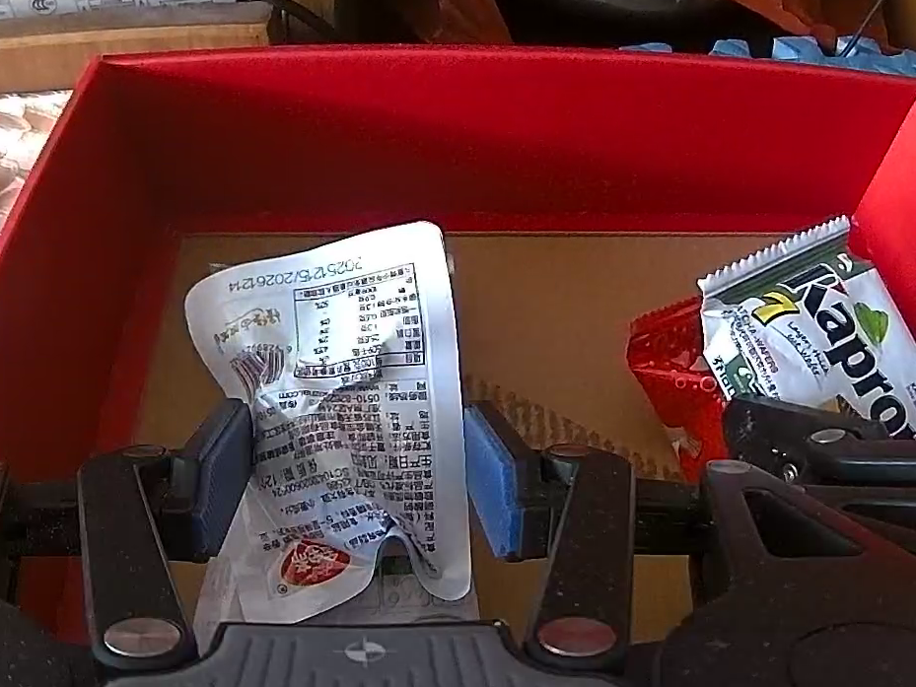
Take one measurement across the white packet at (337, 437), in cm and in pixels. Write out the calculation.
Real span ≈ 7.6 cm
Edges: (311, 249), (359, 593)
Span in pixels = √((359 − 311)² + (593 − 249)²) = 347 px
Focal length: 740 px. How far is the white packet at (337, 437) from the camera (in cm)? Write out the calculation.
Distance from the camera = focal length × real span ÷ span in pixels = 740 × 7.6 ÷ 347 = 16.2 cm
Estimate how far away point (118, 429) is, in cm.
20.0
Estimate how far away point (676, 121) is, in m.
0.216
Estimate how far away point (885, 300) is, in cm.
16.2
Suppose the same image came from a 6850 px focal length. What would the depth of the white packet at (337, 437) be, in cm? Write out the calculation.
Distance from the camera = focal length × real span ÷ span in pixels = 6850 × 7.6 ÷ 347 = 150.0 cm
